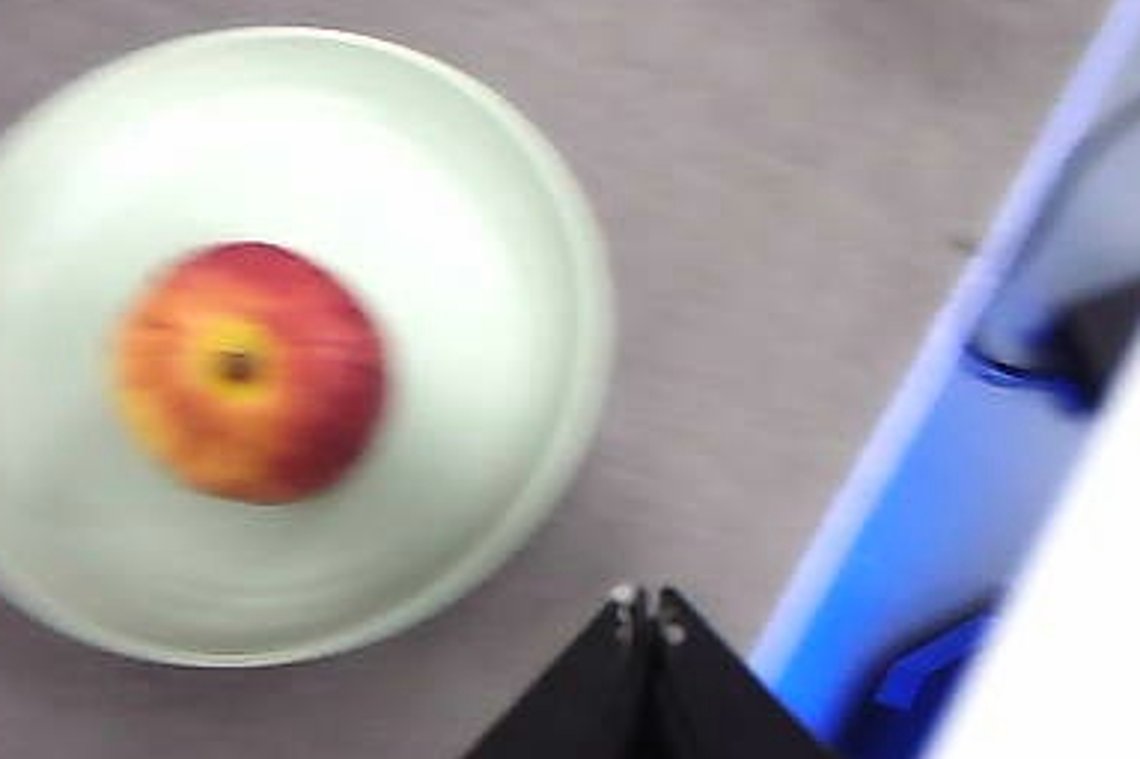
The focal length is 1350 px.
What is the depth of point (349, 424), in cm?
36.4
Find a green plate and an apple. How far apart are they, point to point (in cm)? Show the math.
Green plate: pixel (462, 242), depth ≈ 42.0 cm
Apple: pixel (254, 370), depth ≈ 35.0 cm
Offset in the image plane ≈ 5.9 cm
Depth offset = 42.0 − 35.0 = 7.0 cm
Total distance = √(offset in the image plane² + depth offset²) = √(5.9² + 7.0²) = 9.2 cm
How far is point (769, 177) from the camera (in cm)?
43.2
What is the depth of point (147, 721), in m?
0.379
